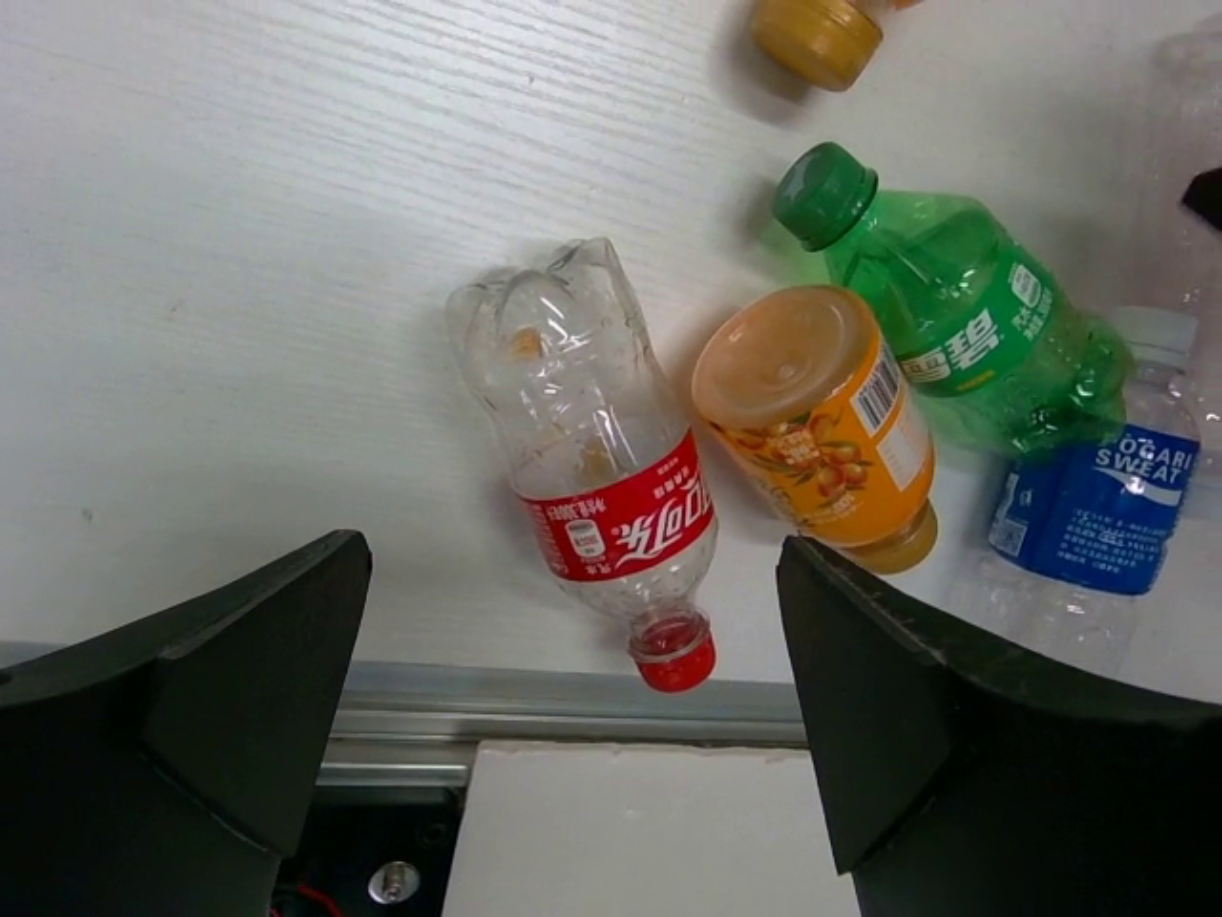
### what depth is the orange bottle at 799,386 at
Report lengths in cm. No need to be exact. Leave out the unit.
23

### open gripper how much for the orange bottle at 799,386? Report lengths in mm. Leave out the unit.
58

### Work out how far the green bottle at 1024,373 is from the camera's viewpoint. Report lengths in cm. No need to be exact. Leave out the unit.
27

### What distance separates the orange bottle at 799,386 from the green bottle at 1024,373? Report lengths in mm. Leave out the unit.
97

